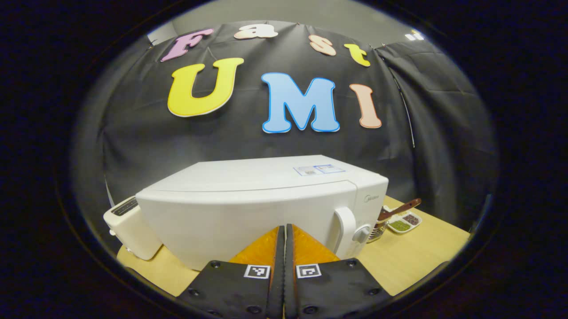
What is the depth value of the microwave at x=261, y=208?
approx. 159 millimeters
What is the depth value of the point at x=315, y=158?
approx. 384 millimeters
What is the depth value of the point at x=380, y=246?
approx. 290 millimeters
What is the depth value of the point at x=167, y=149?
approx. 438 millimeters
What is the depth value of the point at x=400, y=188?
approx. 720 millimeters
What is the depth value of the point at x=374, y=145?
approx. 681 millimeters
